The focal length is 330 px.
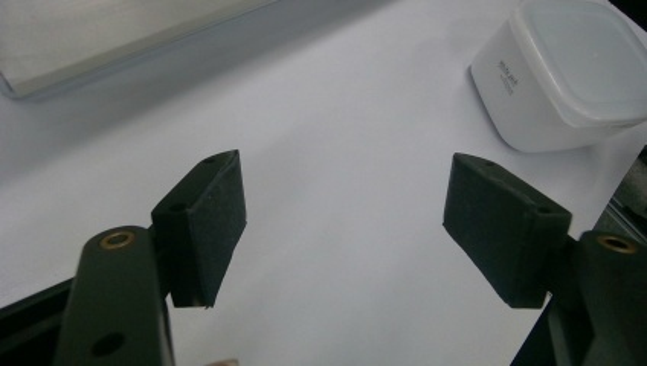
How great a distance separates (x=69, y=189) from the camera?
0.181 metres

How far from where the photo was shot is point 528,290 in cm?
8.0

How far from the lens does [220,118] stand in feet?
0.726

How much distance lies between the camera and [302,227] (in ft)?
0.677

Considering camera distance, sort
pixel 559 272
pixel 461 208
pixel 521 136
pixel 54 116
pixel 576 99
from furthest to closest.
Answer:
pixel 521 136, pixel 576 99, pixel 54 116, pixel 461 208, pixel 559 272

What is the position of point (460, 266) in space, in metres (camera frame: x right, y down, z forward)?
(0.093, 0.056, 0.224)

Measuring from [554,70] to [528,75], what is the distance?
1.6 cm

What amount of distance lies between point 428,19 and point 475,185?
0.926 ft

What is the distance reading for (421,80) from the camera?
0.284 meters

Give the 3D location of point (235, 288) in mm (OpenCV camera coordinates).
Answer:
(-49, 59, 183)

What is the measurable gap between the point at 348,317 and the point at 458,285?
0.262 ft

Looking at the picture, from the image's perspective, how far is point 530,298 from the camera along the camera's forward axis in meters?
0.081

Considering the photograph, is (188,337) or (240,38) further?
(240,38)

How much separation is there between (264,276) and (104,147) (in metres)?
0.122

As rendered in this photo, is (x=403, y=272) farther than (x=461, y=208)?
Yes

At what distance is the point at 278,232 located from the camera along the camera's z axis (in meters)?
0.201

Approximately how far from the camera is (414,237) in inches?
8.82

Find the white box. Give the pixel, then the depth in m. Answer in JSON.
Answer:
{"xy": [569, 72], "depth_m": 0.230}
